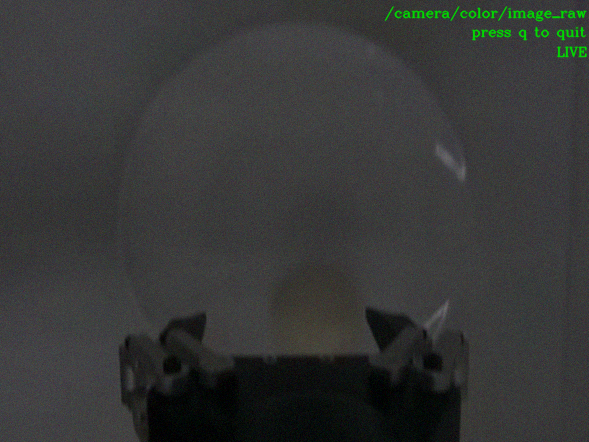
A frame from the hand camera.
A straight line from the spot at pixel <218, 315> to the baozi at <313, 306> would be eighty-four millimetres long.
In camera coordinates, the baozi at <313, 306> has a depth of three hundred forty-nine millimetres.
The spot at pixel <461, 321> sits four hundred seven millimetres from the camera.
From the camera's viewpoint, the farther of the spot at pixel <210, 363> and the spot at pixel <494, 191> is the spot at pixel <494, 191>.
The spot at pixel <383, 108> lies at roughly three hundred fifty-nine millimetres from the camera.
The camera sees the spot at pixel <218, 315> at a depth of three hundred twenty-one millimetres.
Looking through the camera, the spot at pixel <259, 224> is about three hundred thirty-two millimetres away.
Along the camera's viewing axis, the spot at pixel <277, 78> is three hundred twenty-five millimetres out.
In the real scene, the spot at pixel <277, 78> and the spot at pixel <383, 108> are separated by one hundred millimetres, point to point.
